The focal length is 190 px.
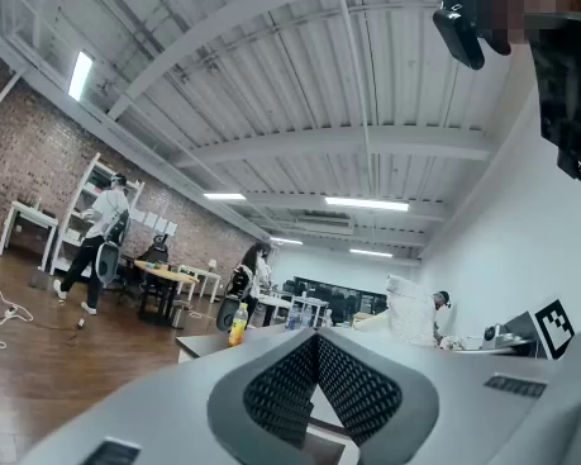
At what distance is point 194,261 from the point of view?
5.251 metres

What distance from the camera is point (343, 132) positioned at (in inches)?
83.30

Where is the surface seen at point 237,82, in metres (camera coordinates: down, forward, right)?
(-1.781, 1.933, -0.687)

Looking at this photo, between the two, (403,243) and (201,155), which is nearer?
(201,155)

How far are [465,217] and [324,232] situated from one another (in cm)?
327.1

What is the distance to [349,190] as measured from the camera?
3.615 metres

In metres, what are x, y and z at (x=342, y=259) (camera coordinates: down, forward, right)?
(0.763, 5.219, 1.461)

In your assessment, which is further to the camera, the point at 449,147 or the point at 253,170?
the point at 253,170

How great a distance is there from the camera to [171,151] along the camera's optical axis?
13.041 ft

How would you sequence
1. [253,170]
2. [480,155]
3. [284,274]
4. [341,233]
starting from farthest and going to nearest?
[284,274] → [341,233] → [253,170] → [480,155]

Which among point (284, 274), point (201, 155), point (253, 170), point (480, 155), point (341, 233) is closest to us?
point (480, 155)

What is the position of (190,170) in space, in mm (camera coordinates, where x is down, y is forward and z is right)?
(-1550, 4519, -2557)

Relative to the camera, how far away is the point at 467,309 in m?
1.911

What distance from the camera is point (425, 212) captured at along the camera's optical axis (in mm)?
3009

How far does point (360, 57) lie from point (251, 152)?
1.945m

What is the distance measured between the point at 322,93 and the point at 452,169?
6.903ft

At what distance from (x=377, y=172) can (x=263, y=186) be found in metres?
2.725

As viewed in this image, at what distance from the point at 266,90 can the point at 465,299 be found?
395.7 cm

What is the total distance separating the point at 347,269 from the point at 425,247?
2186 mm

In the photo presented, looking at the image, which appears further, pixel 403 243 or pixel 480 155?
pixel 403 243

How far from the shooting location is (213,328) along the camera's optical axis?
3151mm

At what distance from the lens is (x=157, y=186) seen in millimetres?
4100

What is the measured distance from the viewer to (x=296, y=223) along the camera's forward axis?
5277 millimetres
